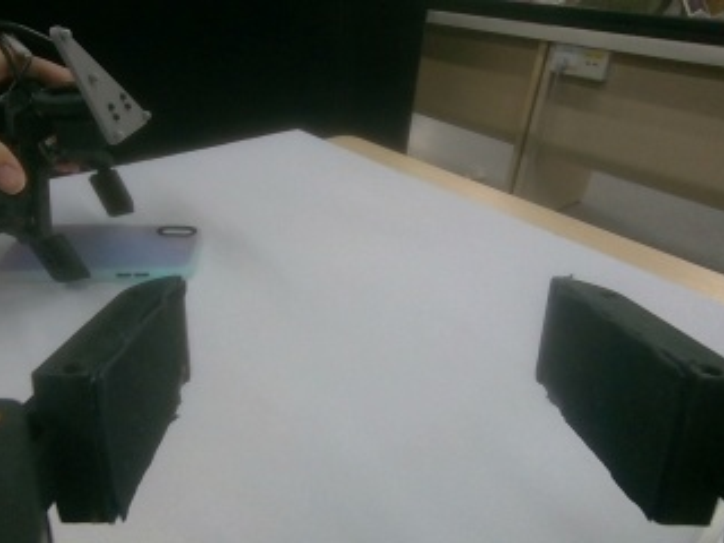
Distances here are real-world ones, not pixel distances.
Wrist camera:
Q1. For the log: distance between pixel (x=240, y=154) and pixel (x=679, y=369)? Round it.
A1. 57 centimetres

Q2. Calculate the distance from pixel (x=342, y=446) to pixel (x=505, y=37). Round it.
A2. 178 centimetres

Q3. How far off is pixel (x=614, y=121) from pixel (x=623, y=453)? Round it.
A3. 174 centimetres

Q4. Tell me if pixel (x=623, y=453) is nearer to the camera than 10 centimetres. Write 1 for yes and 0 for no.
A4. 1

Q5. Would pixel (x=274, y=238) be farther from the viewpoint than pixel (x=342, y=446)? Write 1 for yes and 0 for no.
A5. 1

Q6. Is pixel (x=679, y=369) less than 20 centimetres away from where the picture was taken? Write 1 for yes and 0 for no.
A6. 1

Q7. Which one is deeper in the image, pixel (x=240, y=154) or pixel (x=505, y=37)?
A7. Pixel (x=505, y=37)

Q8. Is pixel (x=614, y=121) less than 300 centimetres out from the lens? Write 1 for yes and 0 for no.
A8. 1

